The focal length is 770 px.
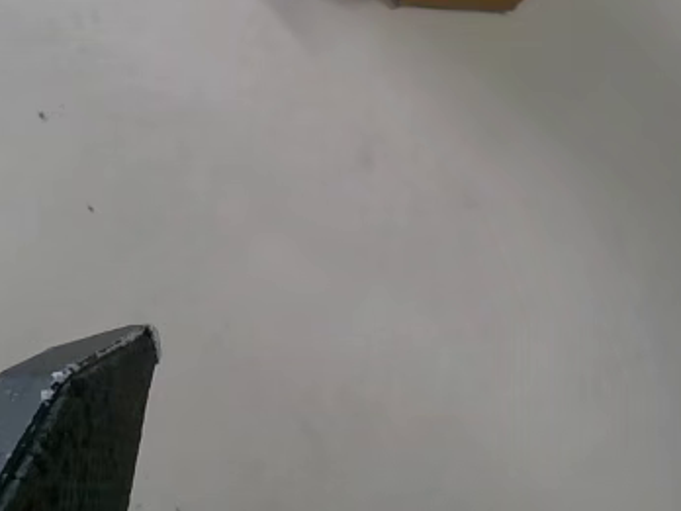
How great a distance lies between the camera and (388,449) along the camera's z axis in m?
0.147

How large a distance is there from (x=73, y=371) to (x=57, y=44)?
0.347ft

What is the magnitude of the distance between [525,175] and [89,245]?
112 mm

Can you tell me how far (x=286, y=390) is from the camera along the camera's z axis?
5.65 inches

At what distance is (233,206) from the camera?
0.520 feet

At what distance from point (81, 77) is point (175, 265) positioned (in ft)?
0.150

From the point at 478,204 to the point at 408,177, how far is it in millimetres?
19

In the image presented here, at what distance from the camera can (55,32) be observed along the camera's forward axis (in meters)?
0.162

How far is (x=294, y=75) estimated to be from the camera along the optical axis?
0.186 m

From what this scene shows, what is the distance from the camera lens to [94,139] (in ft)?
0.504

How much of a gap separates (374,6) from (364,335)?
97 millimetres

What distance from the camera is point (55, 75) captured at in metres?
0.156

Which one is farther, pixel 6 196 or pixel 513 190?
pixel 513 190

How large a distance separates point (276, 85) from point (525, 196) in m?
0.068

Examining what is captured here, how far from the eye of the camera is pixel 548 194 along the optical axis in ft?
0.656

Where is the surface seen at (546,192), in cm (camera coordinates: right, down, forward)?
(5.4, -1.6, 20.0)

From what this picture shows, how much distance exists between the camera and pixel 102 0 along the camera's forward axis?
0.171 metres

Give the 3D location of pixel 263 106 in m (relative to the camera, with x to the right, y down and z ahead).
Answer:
(-0.017, -0.034, 0.177)

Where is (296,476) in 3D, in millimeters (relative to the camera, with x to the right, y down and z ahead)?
(-8, 39, 136)
